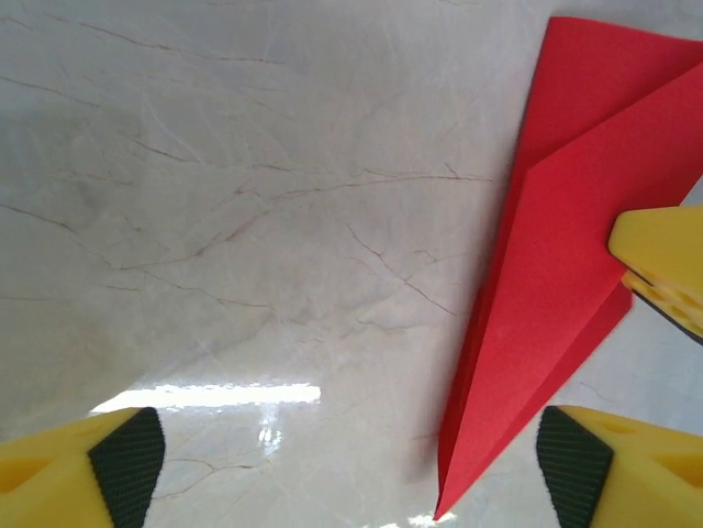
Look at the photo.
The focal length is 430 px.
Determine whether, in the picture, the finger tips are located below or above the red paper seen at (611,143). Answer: Below.
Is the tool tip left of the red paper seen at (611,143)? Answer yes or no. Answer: Yes.
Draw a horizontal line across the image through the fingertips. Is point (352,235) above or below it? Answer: Above.
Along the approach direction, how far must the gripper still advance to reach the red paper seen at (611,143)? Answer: About 9.3cm.
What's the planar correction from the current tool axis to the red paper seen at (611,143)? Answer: 9.8cm to the right, then 4.4cm up.
